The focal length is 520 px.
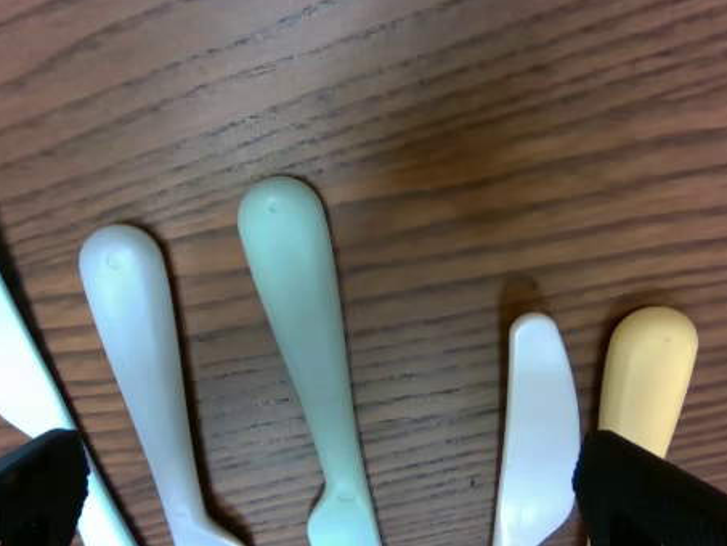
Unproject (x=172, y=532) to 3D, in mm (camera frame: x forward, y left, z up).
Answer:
(160, 61, -82)

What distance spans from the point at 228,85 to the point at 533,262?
89 millimetres

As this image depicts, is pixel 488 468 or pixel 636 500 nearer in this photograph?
pixel 636 500

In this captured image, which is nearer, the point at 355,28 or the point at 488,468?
the point at 355,28

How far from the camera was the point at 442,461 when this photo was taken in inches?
6.31

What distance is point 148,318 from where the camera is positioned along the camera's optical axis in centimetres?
13.4

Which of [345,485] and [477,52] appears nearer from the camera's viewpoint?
[477,52]

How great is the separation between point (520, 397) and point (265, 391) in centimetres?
7.2

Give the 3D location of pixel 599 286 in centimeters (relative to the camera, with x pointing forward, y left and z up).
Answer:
(14.3, -6.2, -0.4)

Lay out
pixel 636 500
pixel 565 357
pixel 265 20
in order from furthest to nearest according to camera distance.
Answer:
pixel 565 357, pixel 265 20, pixel 636 500

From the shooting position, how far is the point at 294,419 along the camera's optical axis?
15.5cm

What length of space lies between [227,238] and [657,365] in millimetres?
119

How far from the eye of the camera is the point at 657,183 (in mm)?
134

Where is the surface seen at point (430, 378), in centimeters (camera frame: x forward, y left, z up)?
(15.1, -1.9, -3.0)

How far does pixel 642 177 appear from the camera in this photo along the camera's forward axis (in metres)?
0.13

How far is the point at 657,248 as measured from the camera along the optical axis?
13.9cm

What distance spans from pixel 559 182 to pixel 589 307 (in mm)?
36

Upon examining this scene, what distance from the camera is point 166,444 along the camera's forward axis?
5.81 inches

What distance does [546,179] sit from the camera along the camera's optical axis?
133 mm

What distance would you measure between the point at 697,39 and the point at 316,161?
9.2 centimetres

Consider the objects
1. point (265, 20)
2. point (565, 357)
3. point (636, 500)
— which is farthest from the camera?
point (565, 357)

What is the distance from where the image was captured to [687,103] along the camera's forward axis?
0.13 meters

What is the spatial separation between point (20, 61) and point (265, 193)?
69mm
